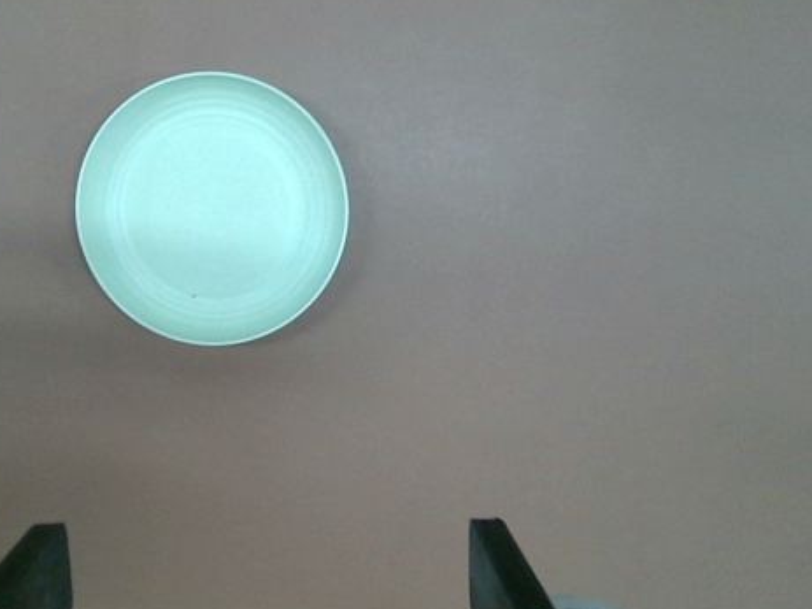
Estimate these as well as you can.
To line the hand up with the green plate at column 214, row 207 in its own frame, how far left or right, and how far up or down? left: 7.0 cm, up: 7.8 cm
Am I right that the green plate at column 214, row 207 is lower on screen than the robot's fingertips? no
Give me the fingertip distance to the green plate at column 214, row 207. approx. 44.2 cm
